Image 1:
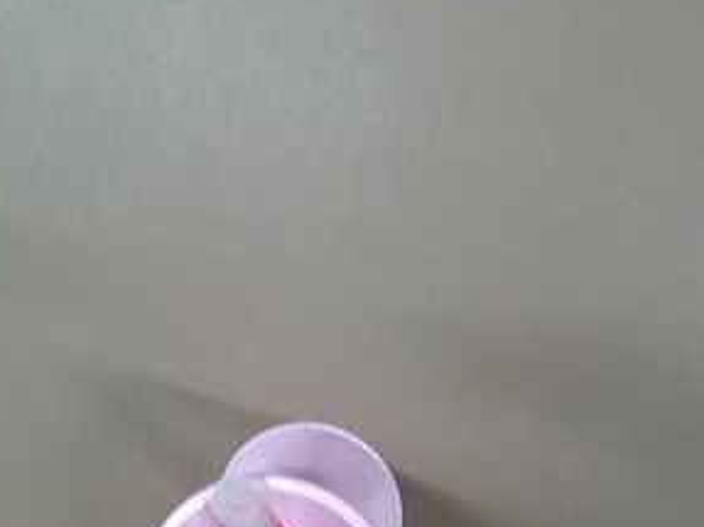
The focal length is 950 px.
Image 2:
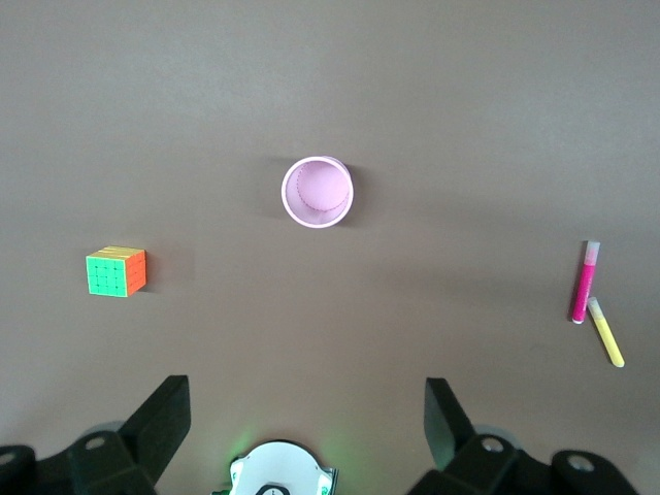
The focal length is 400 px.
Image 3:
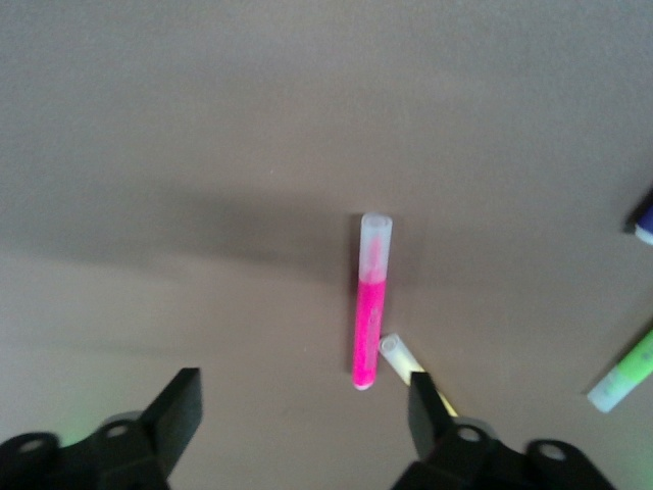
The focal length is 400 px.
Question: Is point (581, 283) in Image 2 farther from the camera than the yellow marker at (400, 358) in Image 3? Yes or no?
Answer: Yes.

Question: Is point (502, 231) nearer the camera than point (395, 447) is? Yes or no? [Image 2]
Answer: Yes.

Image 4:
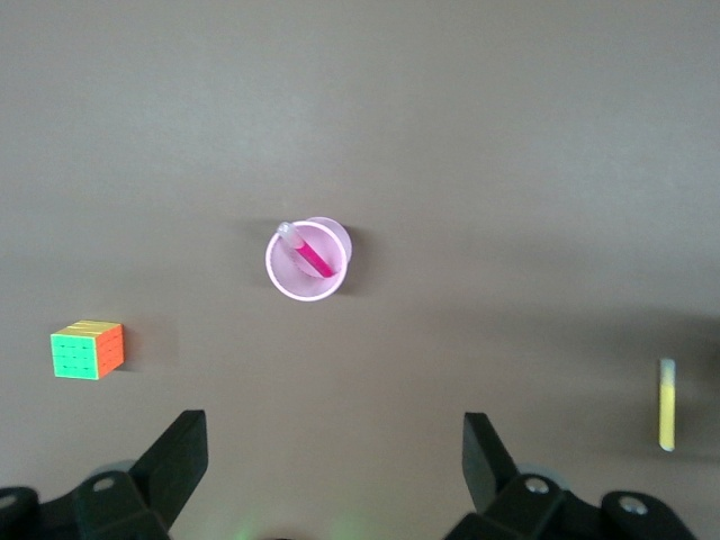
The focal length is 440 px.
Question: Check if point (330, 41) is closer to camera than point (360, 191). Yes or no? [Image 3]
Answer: Yes.

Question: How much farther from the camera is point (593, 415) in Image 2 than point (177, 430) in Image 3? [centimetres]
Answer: 54.0 cm.

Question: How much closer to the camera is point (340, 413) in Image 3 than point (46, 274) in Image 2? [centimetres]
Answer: 35.4 cm.

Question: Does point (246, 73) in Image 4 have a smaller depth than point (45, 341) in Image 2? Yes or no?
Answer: Yes.

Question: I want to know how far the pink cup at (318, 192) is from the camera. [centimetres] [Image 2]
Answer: 59.4 cm.

